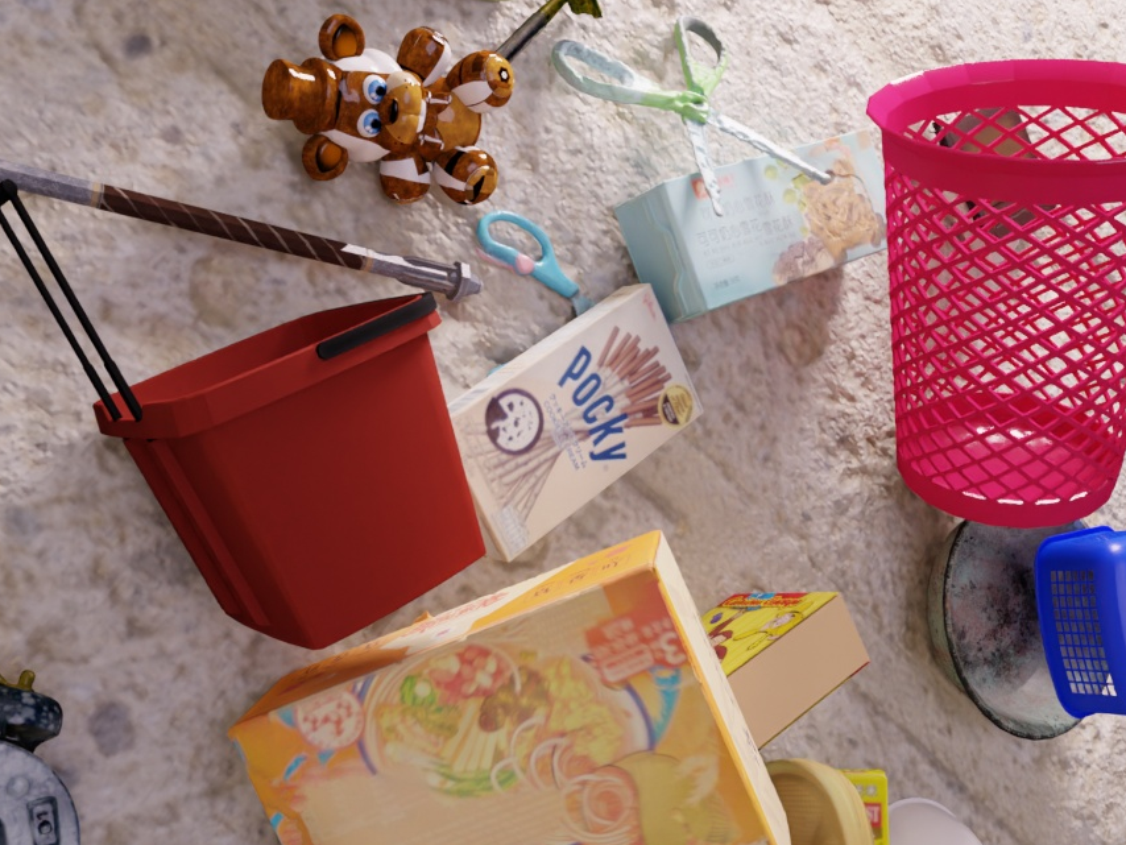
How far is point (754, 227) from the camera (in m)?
0.68
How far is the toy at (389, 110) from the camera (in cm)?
59.0
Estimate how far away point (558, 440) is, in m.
0.62
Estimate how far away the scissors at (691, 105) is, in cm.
67.6
